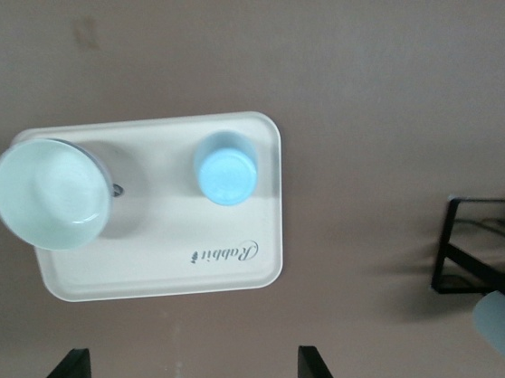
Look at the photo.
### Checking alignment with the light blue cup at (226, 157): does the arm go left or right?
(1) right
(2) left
1

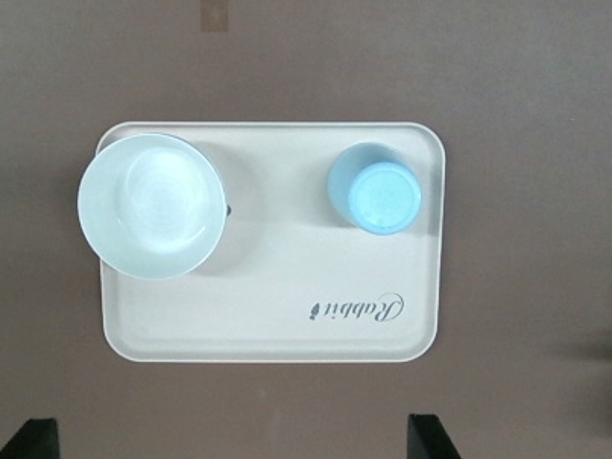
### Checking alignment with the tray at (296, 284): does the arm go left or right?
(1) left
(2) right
2

